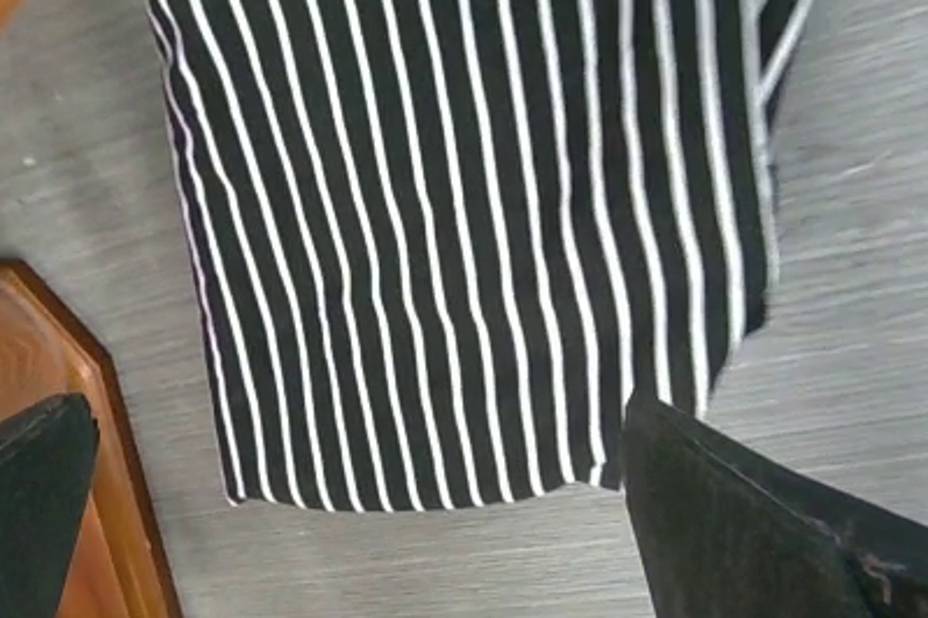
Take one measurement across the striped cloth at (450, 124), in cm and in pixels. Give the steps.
Real size ~ 16.1 cm
Opposite edges: (170, 124), (768, 124)
Apparent size = 768 - 170 = 598 px
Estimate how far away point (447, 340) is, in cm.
26.8
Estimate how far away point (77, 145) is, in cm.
28.8
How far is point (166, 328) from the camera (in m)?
0.31
